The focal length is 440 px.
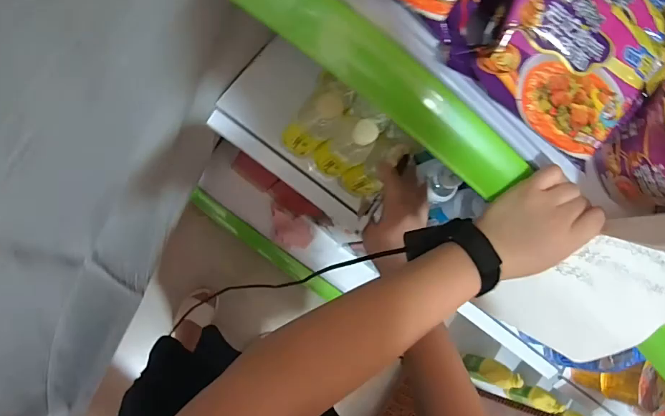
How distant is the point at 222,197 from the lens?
1193mm

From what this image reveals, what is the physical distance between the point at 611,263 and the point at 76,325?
67.0 cm

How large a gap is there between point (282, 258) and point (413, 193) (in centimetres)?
75.7

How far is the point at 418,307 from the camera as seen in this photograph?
325 millimetres

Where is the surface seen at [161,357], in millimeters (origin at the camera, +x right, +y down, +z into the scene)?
(-312, 273, 727)

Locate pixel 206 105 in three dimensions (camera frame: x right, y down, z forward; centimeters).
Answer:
(-20.3, -16.6, 67.8)

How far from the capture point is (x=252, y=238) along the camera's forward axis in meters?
1.234

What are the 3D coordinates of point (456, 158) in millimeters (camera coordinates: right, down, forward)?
(104, -41, 357)

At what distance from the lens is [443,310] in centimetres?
33.4

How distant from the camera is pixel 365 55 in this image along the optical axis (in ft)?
1.079

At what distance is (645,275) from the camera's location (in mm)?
362

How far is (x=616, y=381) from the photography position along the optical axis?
0.717m

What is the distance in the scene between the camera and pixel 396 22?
31.5 cm

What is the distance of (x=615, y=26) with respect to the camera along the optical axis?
0.274 meters
